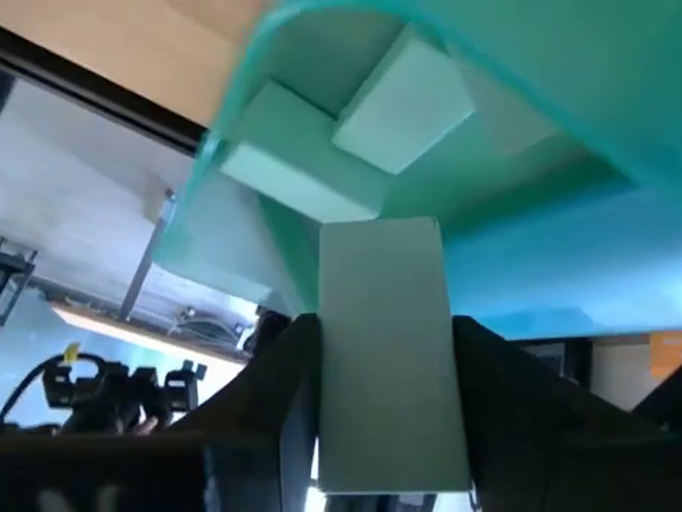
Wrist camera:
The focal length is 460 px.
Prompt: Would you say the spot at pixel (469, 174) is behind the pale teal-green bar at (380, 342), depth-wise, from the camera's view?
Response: Yes

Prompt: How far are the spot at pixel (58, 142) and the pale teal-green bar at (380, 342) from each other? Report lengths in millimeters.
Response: About 2299 mm, straight-line.

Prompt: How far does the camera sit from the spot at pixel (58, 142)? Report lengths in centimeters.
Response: Somewhere near 198.0 cm.

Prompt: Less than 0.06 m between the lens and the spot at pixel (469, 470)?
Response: No

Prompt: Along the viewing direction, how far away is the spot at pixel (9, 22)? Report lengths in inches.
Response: Around 7.8 in.

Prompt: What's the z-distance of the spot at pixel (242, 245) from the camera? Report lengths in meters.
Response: Roughly 0.239 m.

